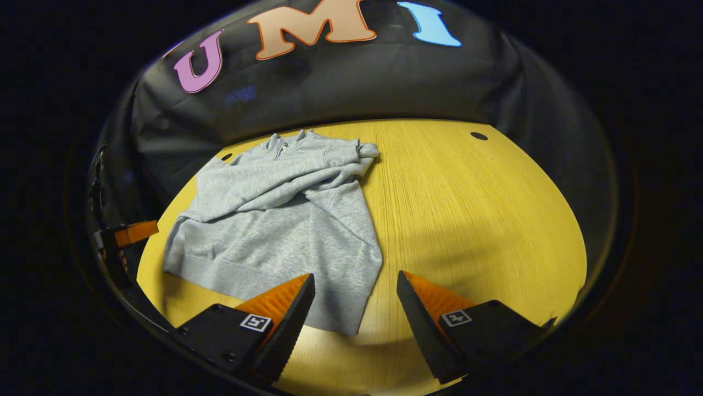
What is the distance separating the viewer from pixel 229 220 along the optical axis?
10.14 inches

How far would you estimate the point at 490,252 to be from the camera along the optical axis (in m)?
0.168

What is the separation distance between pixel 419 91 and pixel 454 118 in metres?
0.177

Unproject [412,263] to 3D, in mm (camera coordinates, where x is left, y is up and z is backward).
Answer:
(-70, -79, -183)

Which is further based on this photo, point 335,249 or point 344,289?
point 335,249

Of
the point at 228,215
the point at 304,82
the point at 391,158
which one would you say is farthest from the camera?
the point at 304,82

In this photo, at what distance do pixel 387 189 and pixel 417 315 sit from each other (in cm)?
22.4

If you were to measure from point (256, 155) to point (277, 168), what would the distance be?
19.9 centimetres

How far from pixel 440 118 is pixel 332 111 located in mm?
380

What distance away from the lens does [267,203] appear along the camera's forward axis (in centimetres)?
25.9

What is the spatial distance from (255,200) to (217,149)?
2.027ft

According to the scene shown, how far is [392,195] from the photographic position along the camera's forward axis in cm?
26.9

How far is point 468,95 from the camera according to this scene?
1.293 feet

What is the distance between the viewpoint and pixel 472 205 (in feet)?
0.749

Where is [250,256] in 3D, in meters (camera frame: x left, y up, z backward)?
(0.139, -0.083, -0.202)

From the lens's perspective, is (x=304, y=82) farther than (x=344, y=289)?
Yes

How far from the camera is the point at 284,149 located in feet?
1.453

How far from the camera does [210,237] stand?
22.9 centimetres

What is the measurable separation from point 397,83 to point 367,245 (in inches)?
20.76

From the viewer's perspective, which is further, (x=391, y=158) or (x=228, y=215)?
(x=391, y=158)

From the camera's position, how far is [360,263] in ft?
0.601

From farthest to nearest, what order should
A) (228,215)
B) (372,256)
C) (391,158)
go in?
1. (391,158)
2. (228,215)
3. (372,256)

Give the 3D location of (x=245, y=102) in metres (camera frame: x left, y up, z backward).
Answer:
(0.376, 0.401, -0.440)
